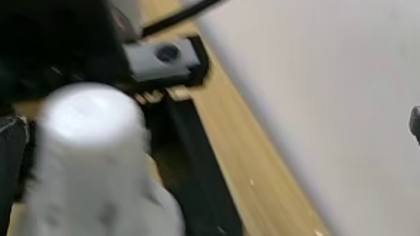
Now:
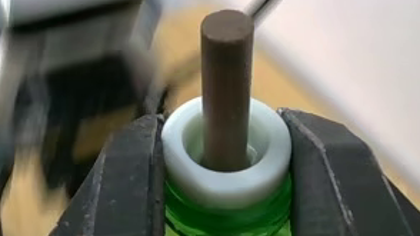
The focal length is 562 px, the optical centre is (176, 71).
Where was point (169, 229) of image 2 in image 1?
on the gripper
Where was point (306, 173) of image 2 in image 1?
on the gripper
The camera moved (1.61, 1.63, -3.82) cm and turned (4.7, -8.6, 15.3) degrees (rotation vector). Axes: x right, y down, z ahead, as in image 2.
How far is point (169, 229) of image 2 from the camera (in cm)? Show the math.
In image 1: it moves with the camera, so can't triangulate
Depth by eye: about 9.0 cm
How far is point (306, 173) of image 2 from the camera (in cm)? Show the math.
In image 1: it moves with the camera, so can't triangulate
Depth by eye: about 8.3 cm
